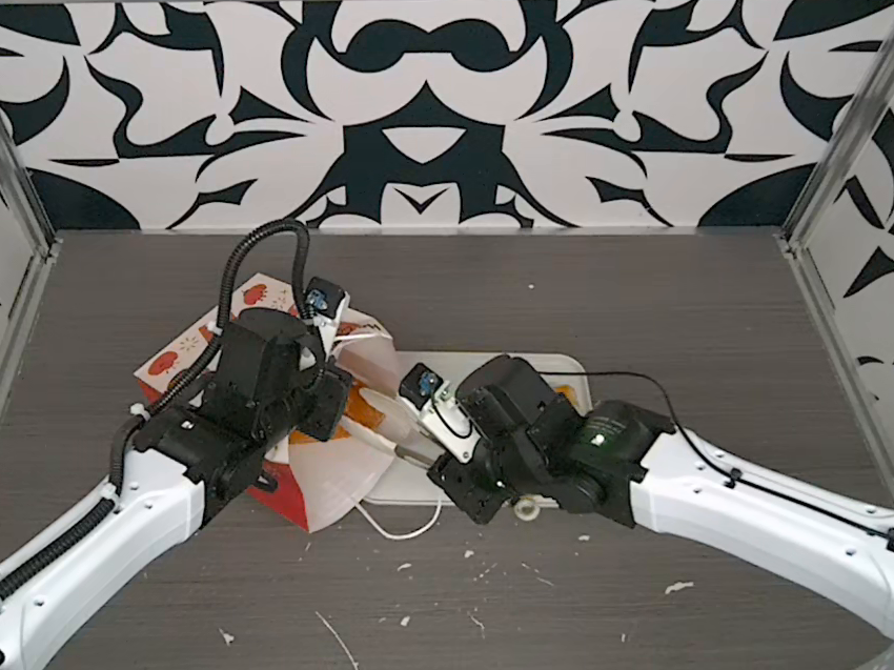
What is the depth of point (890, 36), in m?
1.014
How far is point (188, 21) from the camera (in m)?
1.015
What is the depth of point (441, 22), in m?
1.010
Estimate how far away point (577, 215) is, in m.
1.264
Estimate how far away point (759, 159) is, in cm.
116.6
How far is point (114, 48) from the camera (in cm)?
103.1
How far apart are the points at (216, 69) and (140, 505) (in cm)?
70.8
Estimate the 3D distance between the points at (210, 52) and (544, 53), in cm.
43.9
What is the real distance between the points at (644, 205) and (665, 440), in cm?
76.2
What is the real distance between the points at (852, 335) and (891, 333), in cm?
13.5
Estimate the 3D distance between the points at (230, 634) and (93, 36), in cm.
75.1
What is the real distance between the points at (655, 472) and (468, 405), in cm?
15.7
